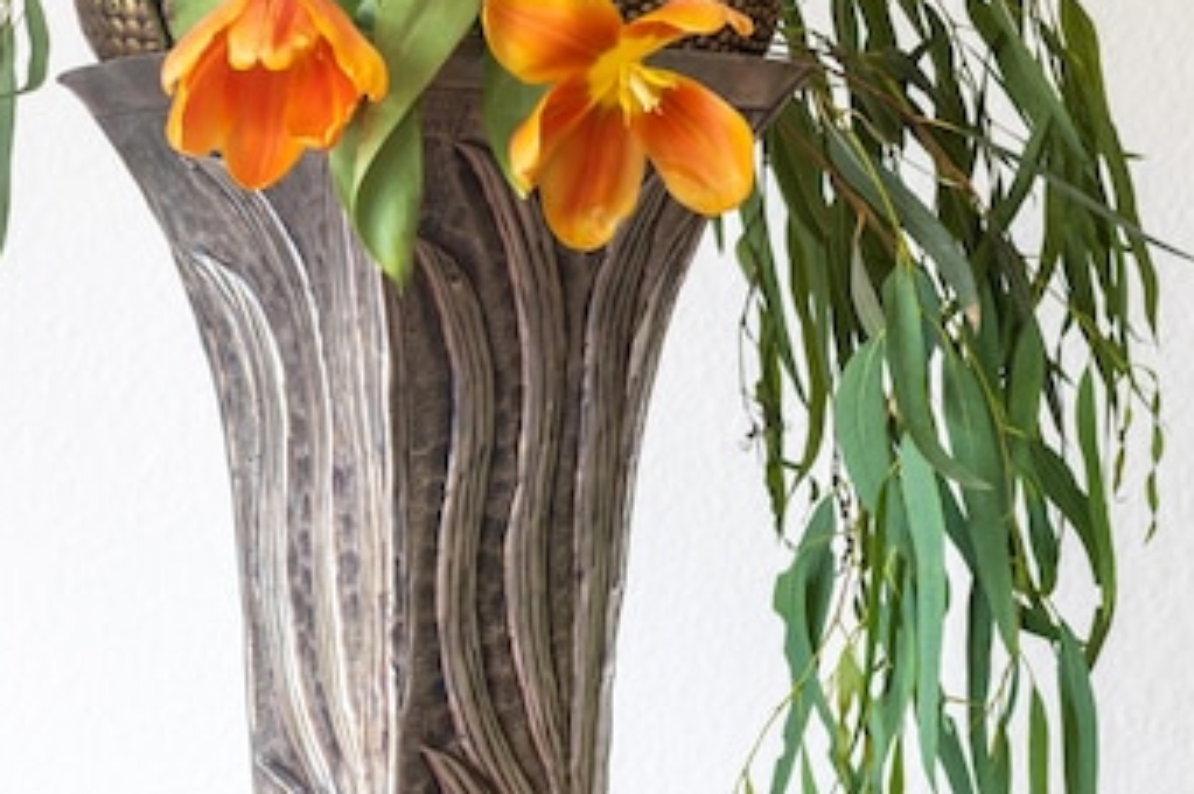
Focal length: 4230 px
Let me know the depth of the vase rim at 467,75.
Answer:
Roughly 138.1 cm
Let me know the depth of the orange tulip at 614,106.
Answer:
Roughly 133.3 cm
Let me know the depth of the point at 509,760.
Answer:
Roughly 141.5 cm
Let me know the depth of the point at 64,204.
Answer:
Roughly 201.0 cm
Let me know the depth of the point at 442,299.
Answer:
Roughly 140.0 cm
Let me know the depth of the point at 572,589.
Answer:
Roughly 143.0 cm
